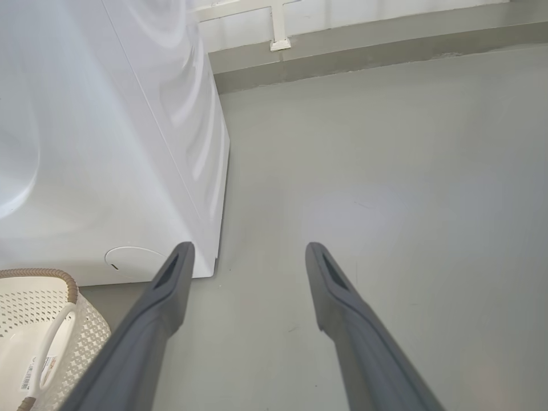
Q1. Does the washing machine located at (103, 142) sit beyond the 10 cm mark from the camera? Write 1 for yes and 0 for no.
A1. 1

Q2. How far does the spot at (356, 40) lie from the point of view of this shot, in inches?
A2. Around 36.3 in.

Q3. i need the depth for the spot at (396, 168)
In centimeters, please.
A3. Roughly 58.7 cm.

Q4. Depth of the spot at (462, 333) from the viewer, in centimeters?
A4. Roughly 37.4 cm from the viewpoint.

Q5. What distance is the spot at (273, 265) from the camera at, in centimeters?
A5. It's 46.5 cm away.

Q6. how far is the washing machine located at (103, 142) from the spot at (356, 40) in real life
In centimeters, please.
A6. Somewhere around 92.5 cm.

